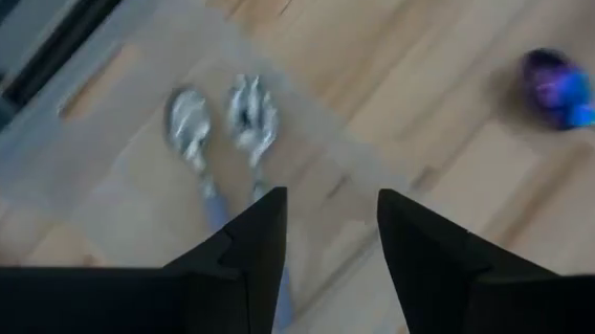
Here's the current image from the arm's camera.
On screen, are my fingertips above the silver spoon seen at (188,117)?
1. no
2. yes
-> 1
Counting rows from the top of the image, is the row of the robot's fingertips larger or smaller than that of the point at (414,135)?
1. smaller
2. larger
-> 2
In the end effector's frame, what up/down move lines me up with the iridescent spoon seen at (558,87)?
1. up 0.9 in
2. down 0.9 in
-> 1
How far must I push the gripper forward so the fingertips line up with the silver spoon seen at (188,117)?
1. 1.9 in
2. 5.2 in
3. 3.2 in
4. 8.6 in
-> 2
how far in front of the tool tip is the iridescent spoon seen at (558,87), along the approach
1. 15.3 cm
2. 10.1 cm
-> 2
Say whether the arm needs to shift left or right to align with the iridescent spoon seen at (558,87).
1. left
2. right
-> 2
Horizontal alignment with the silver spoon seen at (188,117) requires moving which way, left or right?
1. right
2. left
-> 2
